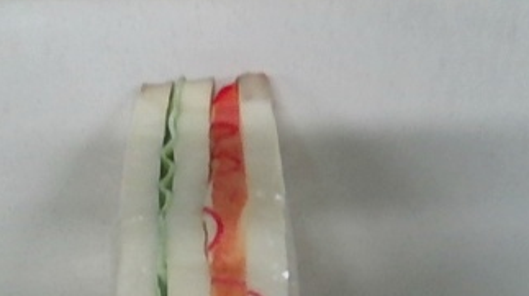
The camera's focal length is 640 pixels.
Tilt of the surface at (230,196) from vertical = 37 deg
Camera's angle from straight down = 10 deg
